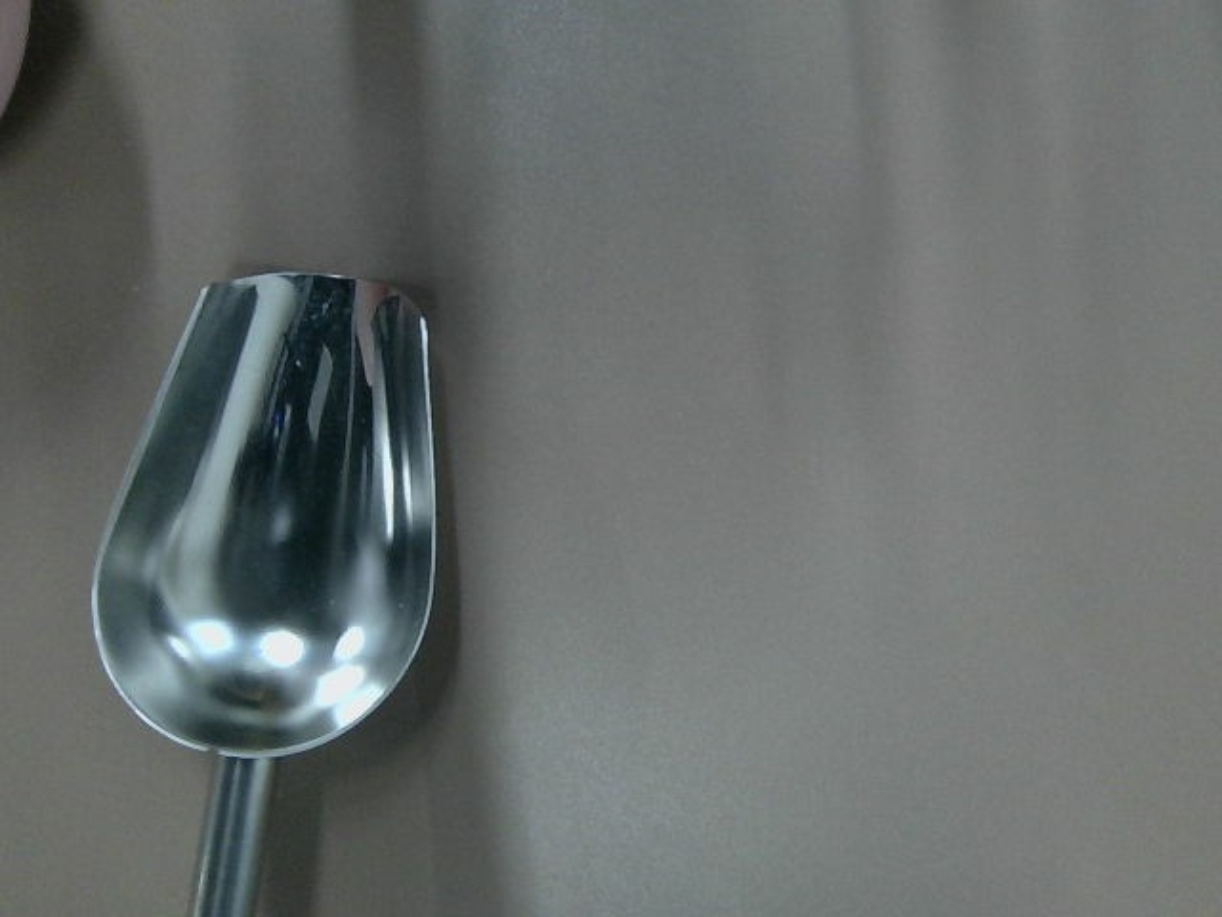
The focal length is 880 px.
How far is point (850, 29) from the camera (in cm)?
29.1
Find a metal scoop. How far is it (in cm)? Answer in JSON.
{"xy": [264, 572], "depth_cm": 25.9}
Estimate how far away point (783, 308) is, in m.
0.29
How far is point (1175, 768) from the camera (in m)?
0.30
